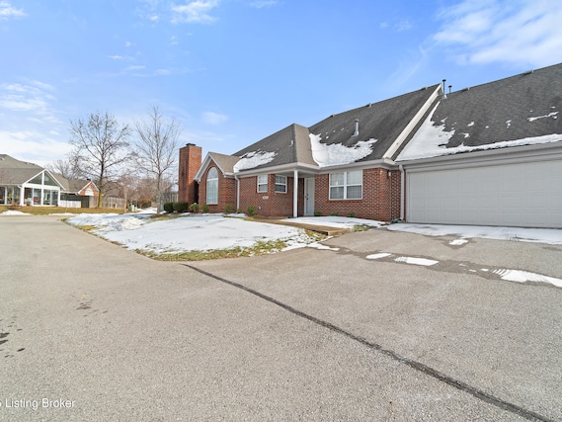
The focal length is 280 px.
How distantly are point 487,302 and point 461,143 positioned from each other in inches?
400

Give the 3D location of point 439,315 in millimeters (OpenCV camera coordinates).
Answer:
(1863, 1232, 3329)

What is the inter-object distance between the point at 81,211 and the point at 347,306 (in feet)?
131

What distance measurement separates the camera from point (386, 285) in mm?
4509

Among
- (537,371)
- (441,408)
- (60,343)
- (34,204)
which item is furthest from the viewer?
(34,204)

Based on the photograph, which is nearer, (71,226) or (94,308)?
(94,308)

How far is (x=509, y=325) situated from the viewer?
119 inches

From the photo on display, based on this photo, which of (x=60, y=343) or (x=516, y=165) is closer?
(x=60, y=343)

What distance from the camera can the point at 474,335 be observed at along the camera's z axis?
283 cm

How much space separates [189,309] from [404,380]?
263 cm

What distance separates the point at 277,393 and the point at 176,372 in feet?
2.87

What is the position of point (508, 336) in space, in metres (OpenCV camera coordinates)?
(2.25, 1.24, 2.79)

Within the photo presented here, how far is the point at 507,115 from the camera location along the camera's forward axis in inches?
468

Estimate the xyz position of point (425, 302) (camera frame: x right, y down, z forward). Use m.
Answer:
(1.90, 1.21, 3.72)

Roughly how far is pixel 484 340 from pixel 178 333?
3.08m

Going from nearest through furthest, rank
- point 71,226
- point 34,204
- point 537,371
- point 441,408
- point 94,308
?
1. point 441,408
2. point 537,371
3. point 94,308
4. point 71,226
5. point 34,204

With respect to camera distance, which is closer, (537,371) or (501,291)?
(537,371)

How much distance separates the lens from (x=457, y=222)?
1139cm

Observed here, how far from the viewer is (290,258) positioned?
22.3 feet

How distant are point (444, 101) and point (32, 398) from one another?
1902cm

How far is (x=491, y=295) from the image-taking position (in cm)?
387

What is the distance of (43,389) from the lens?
6.94 feet

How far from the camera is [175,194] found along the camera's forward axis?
1869 inches
